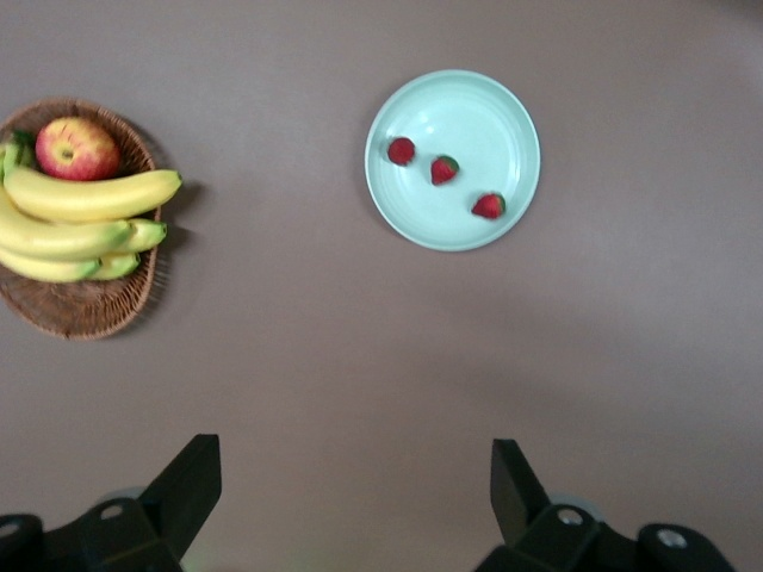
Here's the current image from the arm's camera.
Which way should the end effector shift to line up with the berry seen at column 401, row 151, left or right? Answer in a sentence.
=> With the gripper as reference, the berry seen at column 401, row 151 sits to the right.
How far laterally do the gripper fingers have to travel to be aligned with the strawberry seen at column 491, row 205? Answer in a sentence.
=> I need to move sideways to line up with the strawberry seen at column 491, row 205, and the move is 13 cm to the right.
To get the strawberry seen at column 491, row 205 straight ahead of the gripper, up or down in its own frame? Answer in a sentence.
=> In the gripper's own frame, pointing straight at the strawberry seen at column 491, row 205 requires the gripper to move up.
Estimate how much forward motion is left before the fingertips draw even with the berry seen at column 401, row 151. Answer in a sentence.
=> The berry seen at column 401, row 151 lies ahead of the gripper tips, along the gripper axis, by 37 cm.
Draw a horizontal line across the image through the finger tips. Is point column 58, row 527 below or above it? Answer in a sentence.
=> In the image, point column 58, row 527 is below the finger tips.
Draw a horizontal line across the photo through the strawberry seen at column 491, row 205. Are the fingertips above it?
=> No.
